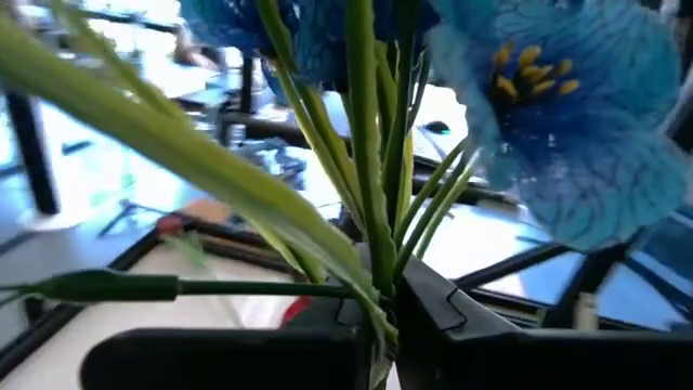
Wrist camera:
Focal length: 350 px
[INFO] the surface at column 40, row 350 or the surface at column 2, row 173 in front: the surface at column 40, row 350
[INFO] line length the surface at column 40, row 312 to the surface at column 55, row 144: 1.626 meters
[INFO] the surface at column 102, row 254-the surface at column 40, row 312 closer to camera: the surface at column 40, row 312
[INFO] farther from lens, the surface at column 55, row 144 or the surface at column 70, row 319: the surface at column 55, row 144
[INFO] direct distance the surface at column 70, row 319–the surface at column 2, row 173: 2.355 meters
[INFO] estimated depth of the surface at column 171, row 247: 0.636 meters
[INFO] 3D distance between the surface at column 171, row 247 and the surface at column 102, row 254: 1.368 meters
